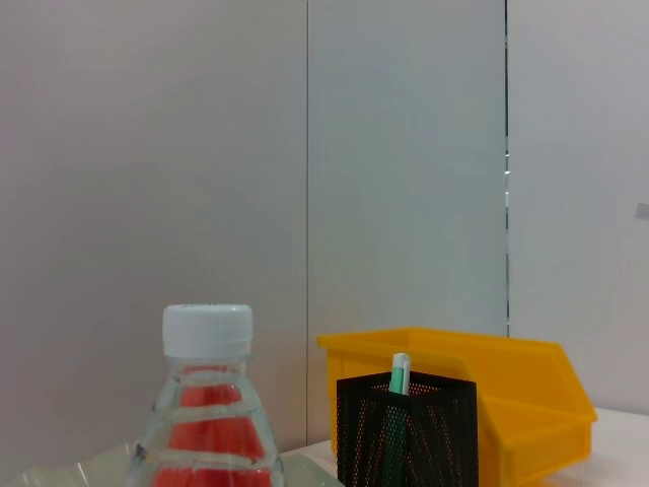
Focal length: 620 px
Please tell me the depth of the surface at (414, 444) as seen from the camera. 39.8 cm.
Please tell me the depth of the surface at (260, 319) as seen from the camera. 64.0 cm.
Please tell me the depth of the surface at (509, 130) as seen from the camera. 95.9 cm.
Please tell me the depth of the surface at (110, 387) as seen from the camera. 53.2 cm.
